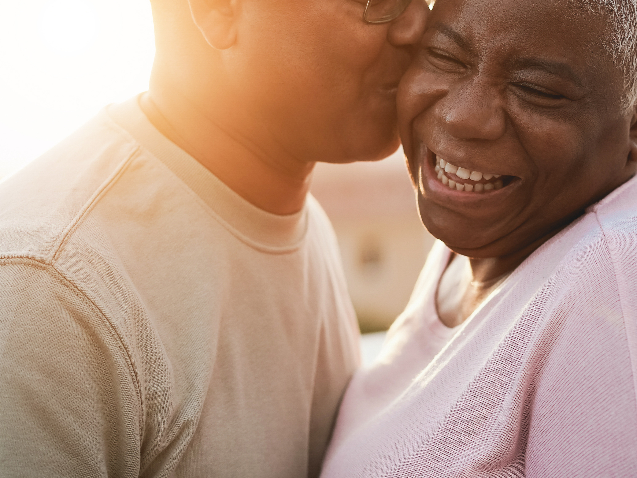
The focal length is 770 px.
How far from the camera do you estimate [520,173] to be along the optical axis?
182 cm

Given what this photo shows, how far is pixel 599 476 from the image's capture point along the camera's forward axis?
1.37m

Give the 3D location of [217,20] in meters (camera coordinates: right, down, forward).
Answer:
(-0.28, -0.61, 2.13)

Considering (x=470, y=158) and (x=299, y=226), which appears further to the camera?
(x=299, y=226)

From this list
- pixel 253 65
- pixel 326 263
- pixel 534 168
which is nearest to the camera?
pixel 534 168

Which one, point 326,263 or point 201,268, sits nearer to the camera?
point 201,268

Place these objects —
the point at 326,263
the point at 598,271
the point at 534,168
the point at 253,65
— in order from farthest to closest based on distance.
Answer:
the point at 326,263
the point at 253,65
the point at 534,168
the point at 598,271

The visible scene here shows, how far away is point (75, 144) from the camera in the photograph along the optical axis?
2.11 meters

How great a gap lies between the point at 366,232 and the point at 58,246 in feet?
84.9

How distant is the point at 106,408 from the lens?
5.82 feet

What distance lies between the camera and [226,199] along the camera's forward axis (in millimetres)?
2153

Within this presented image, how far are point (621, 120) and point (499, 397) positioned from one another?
70cm

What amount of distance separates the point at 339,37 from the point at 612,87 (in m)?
0.77

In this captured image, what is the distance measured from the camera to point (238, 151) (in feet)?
7.25

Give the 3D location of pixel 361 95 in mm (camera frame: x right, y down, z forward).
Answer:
(125, -413, 2195)

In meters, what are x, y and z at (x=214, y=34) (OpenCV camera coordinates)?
(-0.29, -0.57, 2.13)

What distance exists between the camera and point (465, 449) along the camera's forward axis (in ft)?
5.37

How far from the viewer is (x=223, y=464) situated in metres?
2.00

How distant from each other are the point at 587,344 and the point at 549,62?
63cm

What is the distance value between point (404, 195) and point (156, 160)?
26.2m

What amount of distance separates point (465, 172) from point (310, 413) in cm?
95

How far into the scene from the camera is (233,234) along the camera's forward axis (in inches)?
84.9

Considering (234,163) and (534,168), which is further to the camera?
(234,163)
